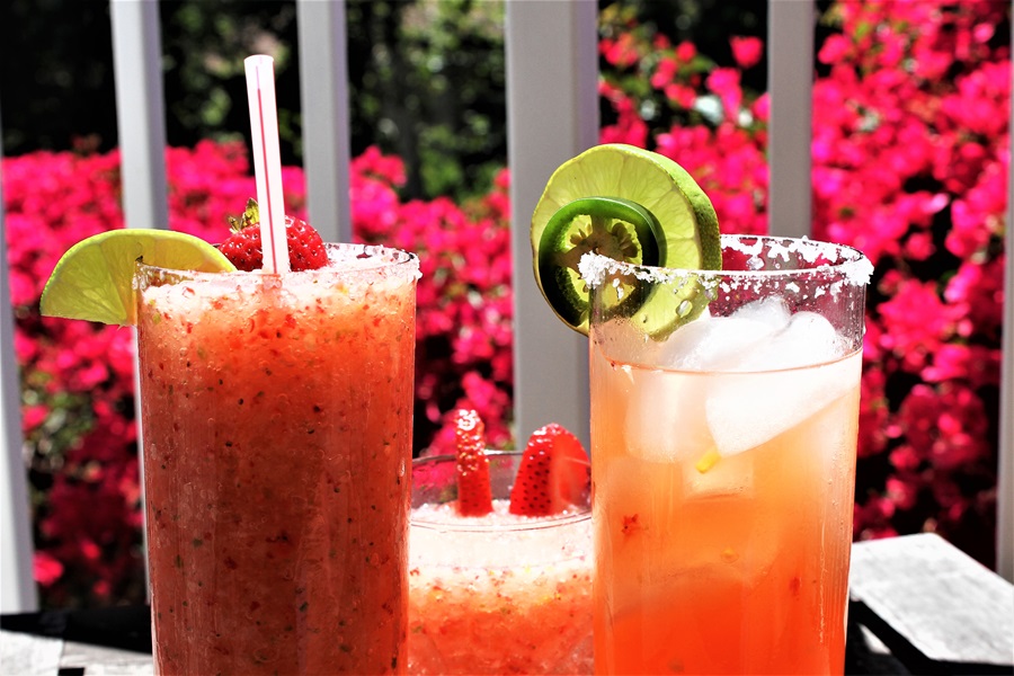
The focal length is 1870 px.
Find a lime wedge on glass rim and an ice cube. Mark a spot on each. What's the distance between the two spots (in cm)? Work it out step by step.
Lime wedge on glass rim: at (113, 272), depth ≈ 50.0 cm
Ice cube: at (772, 401), depth ≈ 49.4 cm
Offset in the image plane ≈ 17.8 cm
Depth offset = 50.0 - 49.4 = 0.6 cm
Straight-line distance = √(offset in the image plane² + depth offset²) = √(17.8² + 0.6²) = 17.8 cm
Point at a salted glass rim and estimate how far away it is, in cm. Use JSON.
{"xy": [772, 243], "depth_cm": 53.9}
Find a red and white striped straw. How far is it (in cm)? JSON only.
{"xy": [266, 160], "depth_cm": 47.9}
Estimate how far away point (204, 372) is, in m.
0.484
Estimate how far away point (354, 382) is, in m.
0.490
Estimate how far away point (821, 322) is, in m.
0.495
